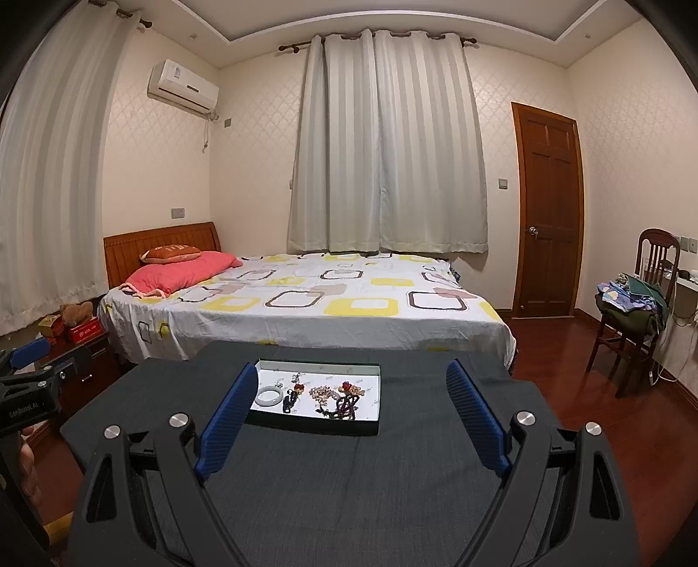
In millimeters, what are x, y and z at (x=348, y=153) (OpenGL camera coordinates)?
(-31, 1134, -1969)

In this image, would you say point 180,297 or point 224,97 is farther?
point 224,97

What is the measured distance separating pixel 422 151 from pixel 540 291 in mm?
1686

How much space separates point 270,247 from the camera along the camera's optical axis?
92.85 inches

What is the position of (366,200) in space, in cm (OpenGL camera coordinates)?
(10.9, 74.2, -205.2)

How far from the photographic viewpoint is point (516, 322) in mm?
2136

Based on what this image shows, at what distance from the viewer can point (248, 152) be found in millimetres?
2147

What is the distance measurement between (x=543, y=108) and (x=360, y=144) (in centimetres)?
191.8

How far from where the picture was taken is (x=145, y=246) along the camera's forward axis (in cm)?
149.6

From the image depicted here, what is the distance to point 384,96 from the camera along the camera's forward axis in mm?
1769

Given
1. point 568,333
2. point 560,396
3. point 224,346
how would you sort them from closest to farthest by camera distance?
point 224,346, point 560,396, point 568,333

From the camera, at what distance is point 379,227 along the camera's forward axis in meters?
2.126

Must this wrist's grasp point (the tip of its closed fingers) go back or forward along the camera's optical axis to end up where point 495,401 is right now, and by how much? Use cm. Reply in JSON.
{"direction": "back", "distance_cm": 4.9}

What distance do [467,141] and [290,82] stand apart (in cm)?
171.5

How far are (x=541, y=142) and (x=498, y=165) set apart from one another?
59.4 centimetres

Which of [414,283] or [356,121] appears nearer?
[414,283]

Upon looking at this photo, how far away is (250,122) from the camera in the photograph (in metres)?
2.057

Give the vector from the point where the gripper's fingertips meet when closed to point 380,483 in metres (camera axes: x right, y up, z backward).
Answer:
(0.042, -0.264, -0.214)

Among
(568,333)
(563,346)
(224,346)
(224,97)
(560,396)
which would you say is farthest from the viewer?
(224,97)

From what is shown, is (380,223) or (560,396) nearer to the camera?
(560,396)

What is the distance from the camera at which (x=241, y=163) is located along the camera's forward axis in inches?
85.96

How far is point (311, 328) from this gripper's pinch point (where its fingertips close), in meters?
0.764

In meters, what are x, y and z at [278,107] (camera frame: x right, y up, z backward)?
(-0.693, 1.739, -1.993)

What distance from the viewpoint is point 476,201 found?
1.938 metres

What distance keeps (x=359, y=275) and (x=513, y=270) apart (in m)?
1.561

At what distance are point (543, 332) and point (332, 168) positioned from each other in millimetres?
2279

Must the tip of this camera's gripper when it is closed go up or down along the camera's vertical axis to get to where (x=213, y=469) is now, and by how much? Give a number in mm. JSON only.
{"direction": "down", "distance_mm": 18}
